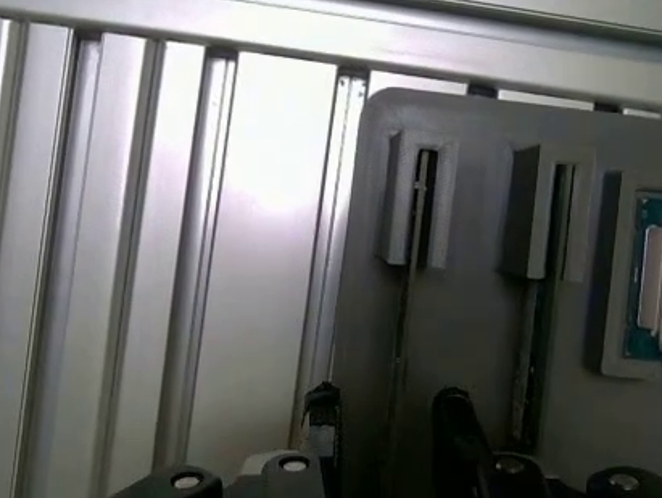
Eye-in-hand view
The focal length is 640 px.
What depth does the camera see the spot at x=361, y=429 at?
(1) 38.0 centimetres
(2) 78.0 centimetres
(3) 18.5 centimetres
3
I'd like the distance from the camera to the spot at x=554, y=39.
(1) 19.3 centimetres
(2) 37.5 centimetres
1
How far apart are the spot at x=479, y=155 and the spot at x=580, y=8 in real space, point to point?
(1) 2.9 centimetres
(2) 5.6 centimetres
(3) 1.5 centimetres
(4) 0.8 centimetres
2
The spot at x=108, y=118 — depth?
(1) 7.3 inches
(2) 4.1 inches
1
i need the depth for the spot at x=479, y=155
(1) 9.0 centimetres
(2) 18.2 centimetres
2
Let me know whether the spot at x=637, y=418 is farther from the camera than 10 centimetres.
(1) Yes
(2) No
1
